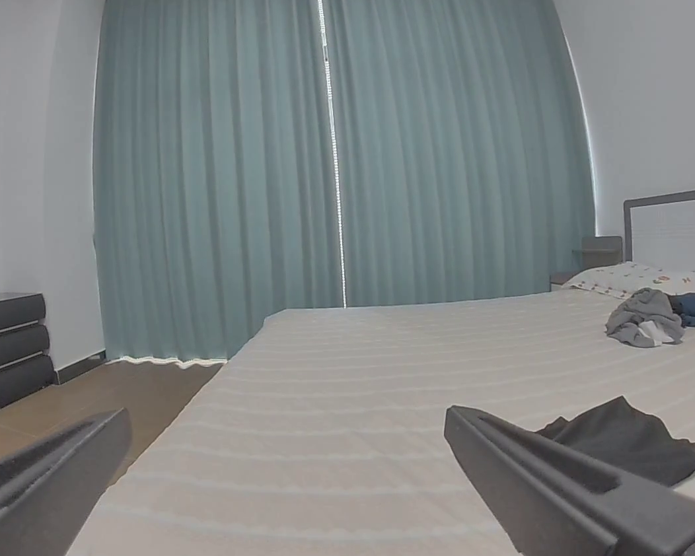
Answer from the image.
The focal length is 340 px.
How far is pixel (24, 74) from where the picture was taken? 1.33 metres
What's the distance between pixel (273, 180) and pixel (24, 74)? 1.84 metres
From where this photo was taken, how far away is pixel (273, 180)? 1.91 metres
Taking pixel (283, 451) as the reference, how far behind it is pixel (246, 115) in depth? 1.37 metres
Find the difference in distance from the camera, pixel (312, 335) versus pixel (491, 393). 0.55 metres
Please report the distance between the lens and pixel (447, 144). 1.91 metres
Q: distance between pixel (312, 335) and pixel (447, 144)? 1.39 metres
